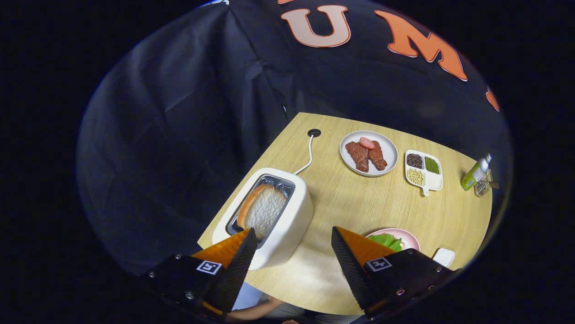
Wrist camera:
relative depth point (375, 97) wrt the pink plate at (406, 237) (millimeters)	314
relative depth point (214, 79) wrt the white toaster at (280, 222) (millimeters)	406
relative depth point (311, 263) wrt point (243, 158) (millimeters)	-716
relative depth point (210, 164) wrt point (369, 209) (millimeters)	420
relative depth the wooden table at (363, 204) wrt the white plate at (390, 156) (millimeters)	-63
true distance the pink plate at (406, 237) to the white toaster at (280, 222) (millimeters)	314
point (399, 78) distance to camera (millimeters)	378
